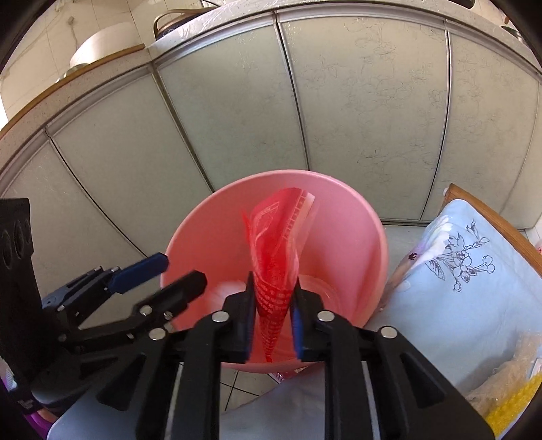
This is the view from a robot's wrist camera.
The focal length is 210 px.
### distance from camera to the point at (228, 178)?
72.2cm

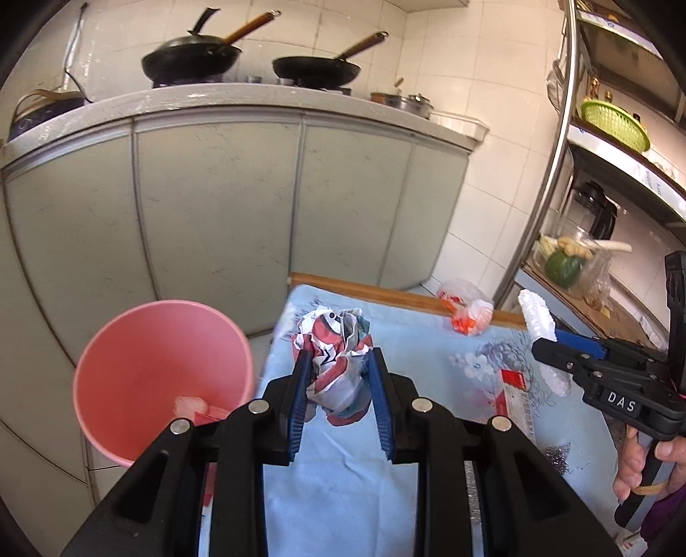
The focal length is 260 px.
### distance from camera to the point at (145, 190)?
42.5cm

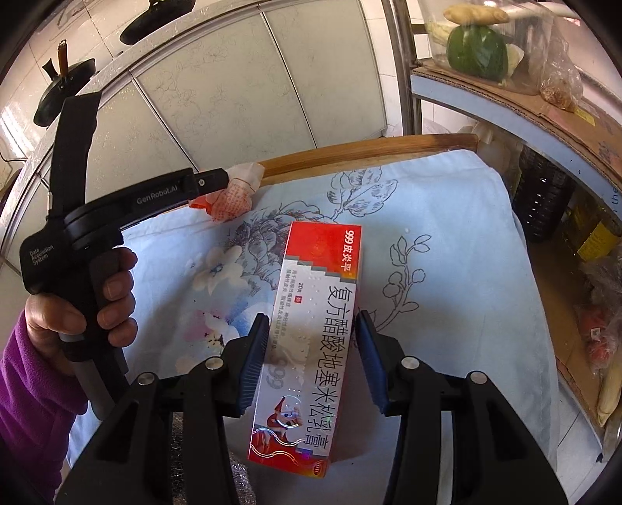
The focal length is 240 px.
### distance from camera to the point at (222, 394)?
6.5cm

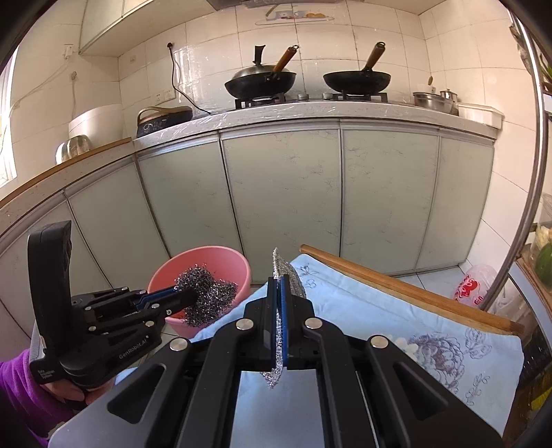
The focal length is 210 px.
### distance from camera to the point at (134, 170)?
69.6cm

